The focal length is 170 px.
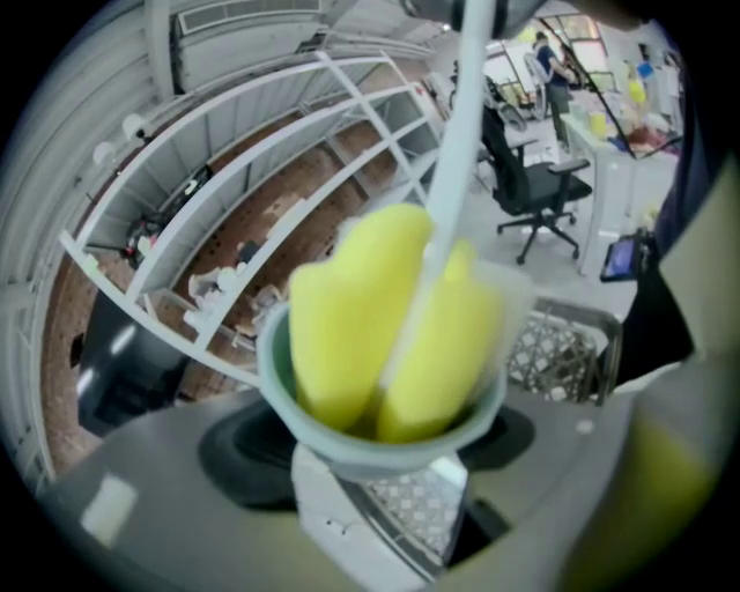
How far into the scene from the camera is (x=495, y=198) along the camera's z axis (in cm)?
91.8

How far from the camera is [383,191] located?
1651 mm

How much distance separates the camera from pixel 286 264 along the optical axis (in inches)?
54.78

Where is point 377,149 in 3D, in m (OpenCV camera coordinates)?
(0.039, -1.097, 1.075)

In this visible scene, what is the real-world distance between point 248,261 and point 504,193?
4.944ft

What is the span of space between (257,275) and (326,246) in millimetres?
682

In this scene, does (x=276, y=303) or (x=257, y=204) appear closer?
(x=276, y=303)

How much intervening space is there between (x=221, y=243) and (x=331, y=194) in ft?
3.554

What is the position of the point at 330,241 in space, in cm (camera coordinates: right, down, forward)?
(-41.0, -53.7, 162.5)

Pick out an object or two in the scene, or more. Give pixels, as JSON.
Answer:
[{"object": "pale green cup", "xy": [347, 445]}]

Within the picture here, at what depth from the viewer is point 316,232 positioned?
1.526 m

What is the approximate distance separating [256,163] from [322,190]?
450 millimetres

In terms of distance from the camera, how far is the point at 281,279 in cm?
138.2

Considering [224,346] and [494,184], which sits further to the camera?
[224,346]

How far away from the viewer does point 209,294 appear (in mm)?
652

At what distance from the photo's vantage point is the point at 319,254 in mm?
1550

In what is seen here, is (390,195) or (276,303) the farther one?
(390,195)

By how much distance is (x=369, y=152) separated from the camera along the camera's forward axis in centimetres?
103.6
